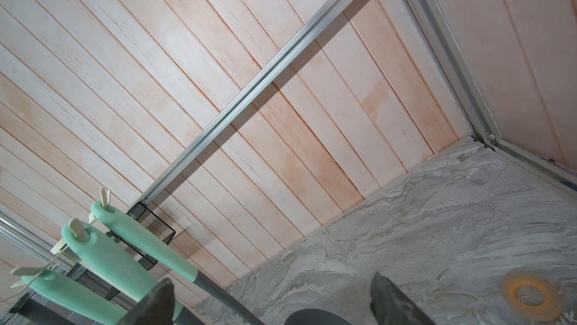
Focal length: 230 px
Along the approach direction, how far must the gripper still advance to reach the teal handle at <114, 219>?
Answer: In the pointing direction, the distance still to close between the jaws and the teal handle at <114, 219> is 3.6 inches.
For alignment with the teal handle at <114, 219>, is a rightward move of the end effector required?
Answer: Nope
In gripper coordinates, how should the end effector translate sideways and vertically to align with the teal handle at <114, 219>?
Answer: In the gripper's own frame, pointing the fingers straight at the teal handle at <114, 219> calls for a shift of 5.5 inches to the left and 1.7 inches down.
